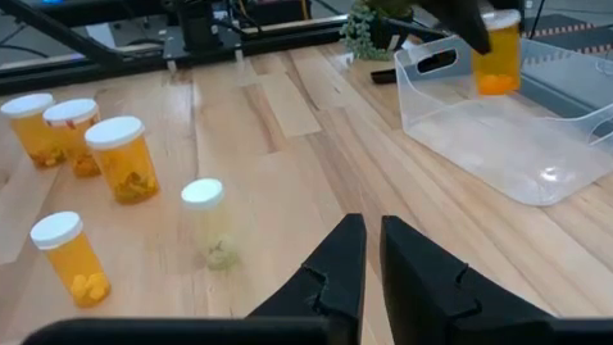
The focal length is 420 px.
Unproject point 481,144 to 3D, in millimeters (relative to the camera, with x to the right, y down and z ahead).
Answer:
(150, -24, 343)

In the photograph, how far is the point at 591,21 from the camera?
3372 millimetres

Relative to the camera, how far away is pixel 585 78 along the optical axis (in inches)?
14.90

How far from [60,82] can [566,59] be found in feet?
2.33

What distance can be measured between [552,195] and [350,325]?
12.78 inches

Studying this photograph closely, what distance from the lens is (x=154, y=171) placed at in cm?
43.2

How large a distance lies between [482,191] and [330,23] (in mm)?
540

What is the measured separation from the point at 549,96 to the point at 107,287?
0.45 meters

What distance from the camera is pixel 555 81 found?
0.41 metres

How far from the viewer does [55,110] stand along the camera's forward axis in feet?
1.33

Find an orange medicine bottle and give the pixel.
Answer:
(496, 60)

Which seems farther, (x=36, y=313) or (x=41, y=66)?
(x=41, y=66)

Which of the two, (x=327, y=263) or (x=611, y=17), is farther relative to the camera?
(x=611, y=17)

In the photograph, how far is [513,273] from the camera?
273 mm

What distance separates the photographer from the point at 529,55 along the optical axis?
1.397ft

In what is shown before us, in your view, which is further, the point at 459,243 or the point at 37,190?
the point at 37,190

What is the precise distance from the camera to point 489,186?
0.35 meters

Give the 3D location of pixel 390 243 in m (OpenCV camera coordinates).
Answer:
(0.019, 0.016, 0.092)
